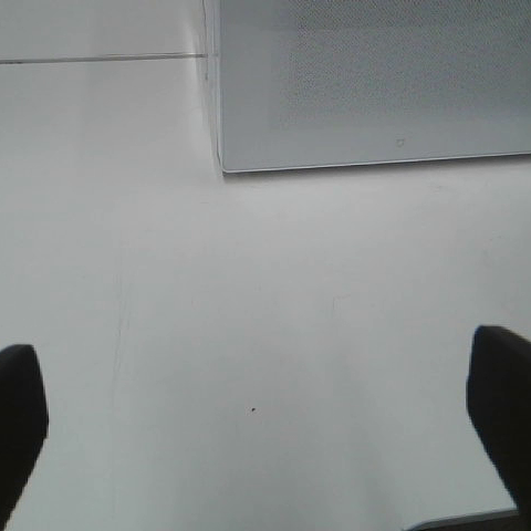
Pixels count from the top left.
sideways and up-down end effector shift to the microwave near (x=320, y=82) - 57 millimeters right, 34 millimeters up
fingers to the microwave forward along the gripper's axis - 382 millimeters
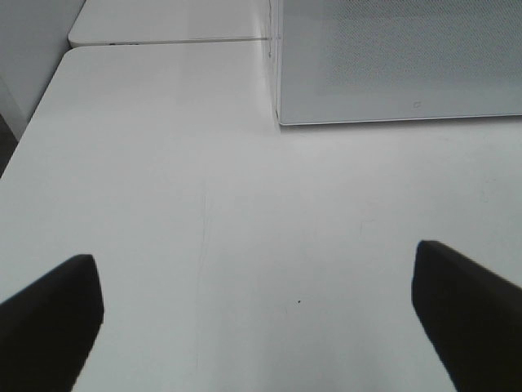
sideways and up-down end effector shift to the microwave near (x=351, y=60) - 109 millimeters right, 34 millimeters up
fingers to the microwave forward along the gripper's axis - 373 millimeters
